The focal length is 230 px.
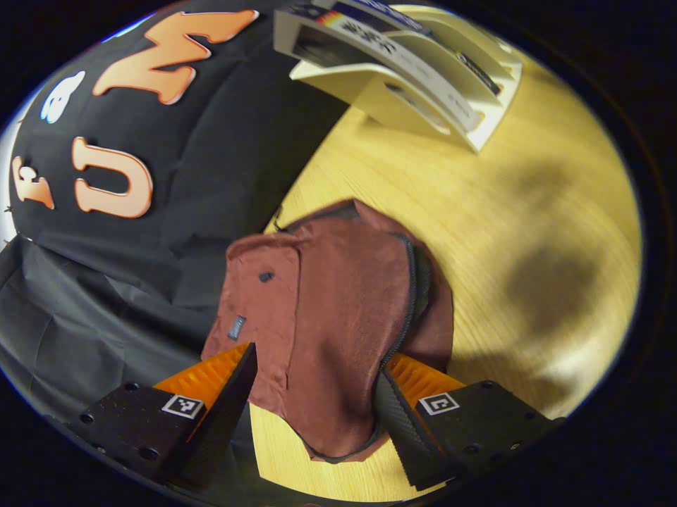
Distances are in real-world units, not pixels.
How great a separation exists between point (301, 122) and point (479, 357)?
0.592m

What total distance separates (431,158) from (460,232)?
11.9cm

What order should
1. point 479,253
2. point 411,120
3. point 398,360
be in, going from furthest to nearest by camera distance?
point 411,120 > point 479,253 > point 398,360

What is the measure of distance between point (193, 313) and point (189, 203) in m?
0.423

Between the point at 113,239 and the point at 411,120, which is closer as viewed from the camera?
the point at 411,120

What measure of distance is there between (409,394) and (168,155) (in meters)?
0.630

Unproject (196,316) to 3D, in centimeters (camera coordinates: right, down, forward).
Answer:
(-47.4, 24.6, 62.6)

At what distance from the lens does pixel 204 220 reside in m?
0.568

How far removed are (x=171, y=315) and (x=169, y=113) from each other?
713 millimetres

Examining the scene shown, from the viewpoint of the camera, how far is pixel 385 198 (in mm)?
286

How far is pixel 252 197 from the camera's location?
1.872 feet

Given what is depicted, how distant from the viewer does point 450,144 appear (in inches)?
7.87

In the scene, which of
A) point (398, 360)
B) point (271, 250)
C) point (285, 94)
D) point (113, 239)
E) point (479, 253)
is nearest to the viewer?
point (398, 360)

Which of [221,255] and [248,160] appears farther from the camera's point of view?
[221,255]

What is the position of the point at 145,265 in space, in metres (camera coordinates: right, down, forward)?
(-0.682, 0.047, 0.588)

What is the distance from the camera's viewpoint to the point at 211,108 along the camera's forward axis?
0.338 meters

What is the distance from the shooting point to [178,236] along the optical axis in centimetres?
58.3

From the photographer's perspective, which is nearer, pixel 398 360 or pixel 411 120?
pixel 398 360

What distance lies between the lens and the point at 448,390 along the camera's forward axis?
82mm

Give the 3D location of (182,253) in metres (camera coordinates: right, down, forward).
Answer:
(-0.528, -0.004, 0.636)

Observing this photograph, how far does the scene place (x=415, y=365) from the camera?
0.112 metres

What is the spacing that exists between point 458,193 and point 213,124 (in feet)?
1.660

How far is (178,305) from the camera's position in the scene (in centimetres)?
60.8
